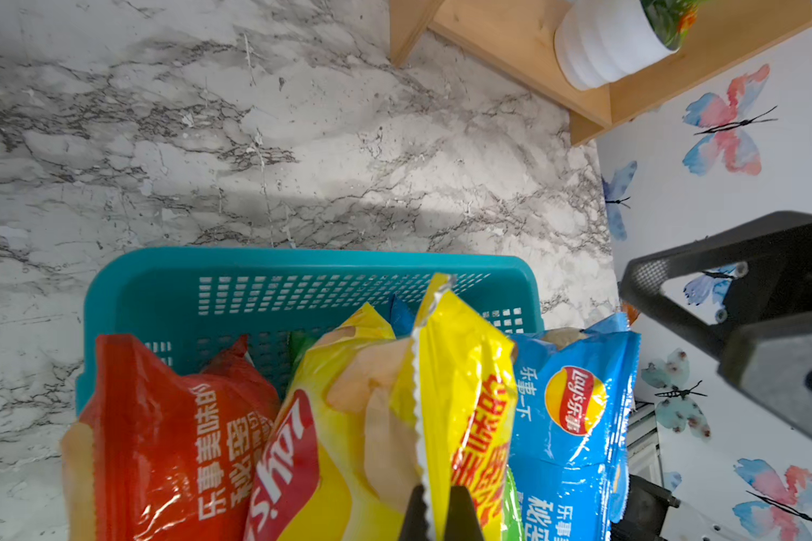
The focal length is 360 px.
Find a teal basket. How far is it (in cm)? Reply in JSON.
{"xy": [182, 297], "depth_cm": 24.4}
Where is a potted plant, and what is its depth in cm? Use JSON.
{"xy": [626, 24], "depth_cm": 41.5}
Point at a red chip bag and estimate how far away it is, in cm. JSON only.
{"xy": [168, 436], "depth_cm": 12.3}
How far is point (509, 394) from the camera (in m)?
0.109
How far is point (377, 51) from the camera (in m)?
0.421
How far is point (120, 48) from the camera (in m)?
0.285
